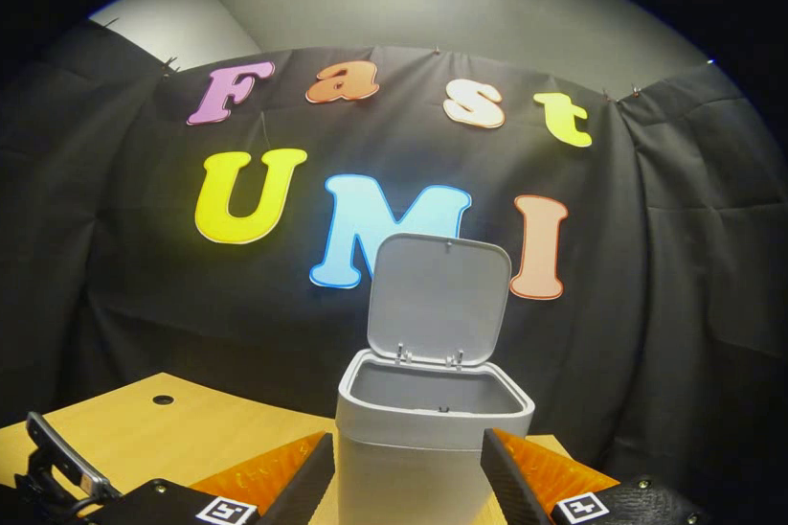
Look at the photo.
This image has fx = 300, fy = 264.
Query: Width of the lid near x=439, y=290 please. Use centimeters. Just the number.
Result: 19.2
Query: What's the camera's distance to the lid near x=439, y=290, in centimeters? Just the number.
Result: 41.7
